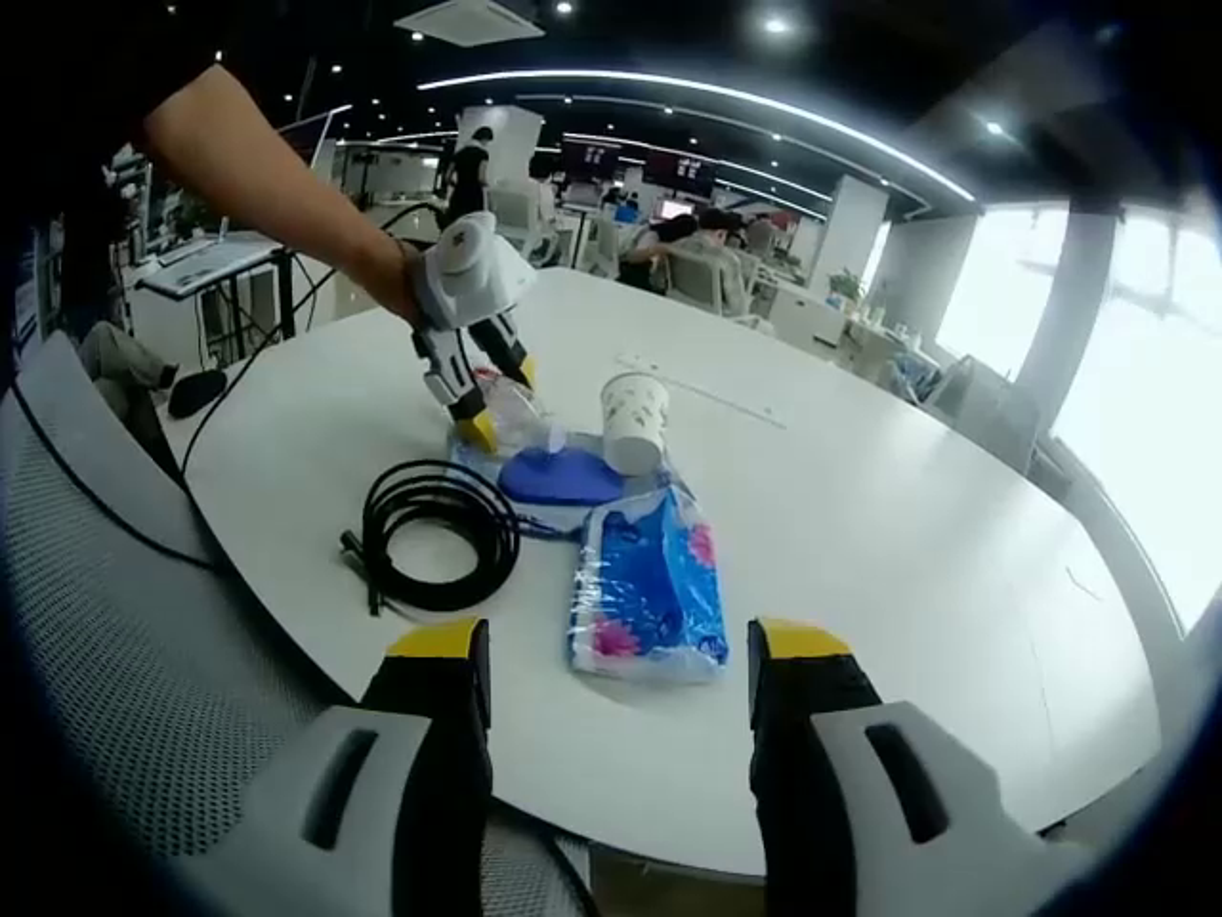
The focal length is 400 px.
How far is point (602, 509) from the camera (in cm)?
31.6
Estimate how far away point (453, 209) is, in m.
2.970
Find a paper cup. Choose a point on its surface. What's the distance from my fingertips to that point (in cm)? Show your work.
Where the fingertips would meet: at (650, 615), depth ≈ 12.8 cm
Paper cup: at (634, 400), depth ≈ 37.2 cm
Ahead = object depth - fingertip depth = 37.2 - 12.8 = 24.4 cm
Right of the fingertips ≈ 0.5 cm
Down from the fingertips ≈ -10.2 cm
Total distance = sqrt(ahead^2 + right^2 + down^2) = sqrt(24.4^2 + 0.5^2 + (-10.2)^2) = 26.5 cm
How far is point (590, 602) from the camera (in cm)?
25.1
